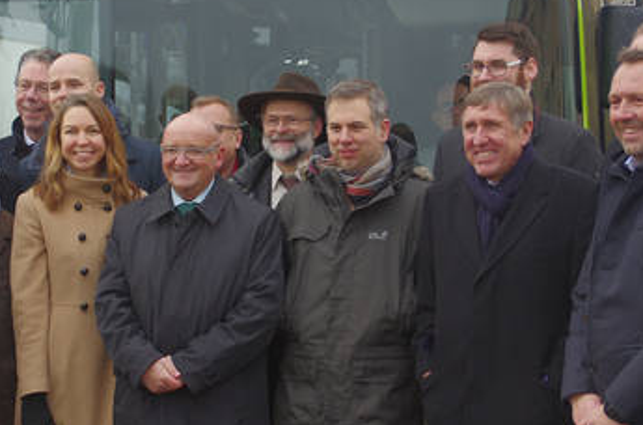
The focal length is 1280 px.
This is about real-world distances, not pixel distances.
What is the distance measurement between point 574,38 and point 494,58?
30.3 inches

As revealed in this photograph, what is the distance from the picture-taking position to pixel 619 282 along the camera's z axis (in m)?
3.81

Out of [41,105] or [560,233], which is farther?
[41,105]

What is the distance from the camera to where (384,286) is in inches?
174

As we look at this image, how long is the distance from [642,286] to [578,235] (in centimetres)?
40

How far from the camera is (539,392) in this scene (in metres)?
4.09

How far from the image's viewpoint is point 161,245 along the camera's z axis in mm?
4460

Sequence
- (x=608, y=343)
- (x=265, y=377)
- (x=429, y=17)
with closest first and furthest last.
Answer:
(x=608, y=343) < (x=265, y=377) < (x=429, y=17)

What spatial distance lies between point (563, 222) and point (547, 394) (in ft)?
1.77

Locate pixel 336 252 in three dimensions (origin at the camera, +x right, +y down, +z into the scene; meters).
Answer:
(0.05, 0.14, 4.48)

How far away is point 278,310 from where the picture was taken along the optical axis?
442 cm

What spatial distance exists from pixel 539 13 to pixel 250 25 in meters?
1.20

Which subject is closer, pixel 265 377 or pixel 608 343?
pixel 608 343

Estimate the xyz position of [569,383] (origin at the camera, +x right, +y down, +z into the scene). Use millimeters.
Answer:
(739, 510, 3922)

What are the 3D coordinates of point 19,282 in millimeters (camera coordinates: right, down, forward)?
(-1079, 251, 4525)

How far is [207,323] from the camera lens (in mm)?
4395

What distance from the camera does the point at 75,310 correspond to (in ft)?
15.0

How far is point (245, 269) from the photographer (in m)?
4.43

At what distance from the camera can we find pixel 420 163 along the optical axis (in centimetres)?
526

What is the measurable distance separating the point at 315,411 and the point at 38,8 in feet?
7.84

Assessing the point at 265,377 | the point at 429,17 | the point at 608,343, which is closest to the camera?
the point at 608,343

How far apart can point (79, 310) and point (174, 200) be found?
0.53m

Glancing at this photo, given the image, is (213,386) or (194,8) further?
(194,8)
